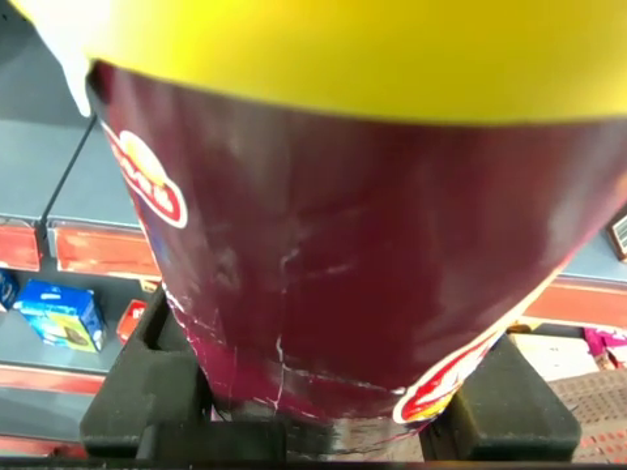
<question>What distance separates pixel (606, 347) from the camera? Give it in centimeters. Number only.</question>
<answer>69.0</answer>
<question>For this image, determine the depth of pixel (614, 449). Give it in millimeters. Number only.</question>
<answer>460</answer>
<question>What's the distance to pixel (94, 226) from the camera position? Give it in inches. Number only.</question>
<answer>14.2</answer>
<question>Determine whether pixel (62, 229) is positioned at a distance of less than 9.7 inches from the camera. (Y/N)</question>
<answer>N</answer>
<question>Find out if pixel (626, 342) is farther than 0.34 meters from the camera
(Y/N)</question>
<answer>Y</answer>
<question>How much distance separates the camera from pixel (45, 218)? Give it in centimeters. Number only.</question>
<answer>36.4</answer>
